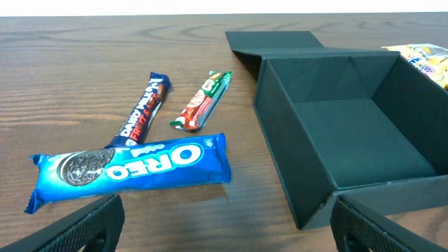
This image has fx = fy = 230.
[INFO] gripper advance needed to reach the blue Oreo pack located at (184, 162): 11.2 centimeters
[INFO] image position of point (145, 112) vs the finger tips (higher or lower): Higher
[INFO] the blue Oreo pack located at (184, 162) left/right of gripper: Left
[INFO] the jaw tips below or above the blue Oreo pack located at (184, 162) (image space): Below
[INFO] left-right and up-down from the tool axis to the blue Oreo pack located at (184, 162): Left by 4.0 centimeters, then down by 5.6 centimeters
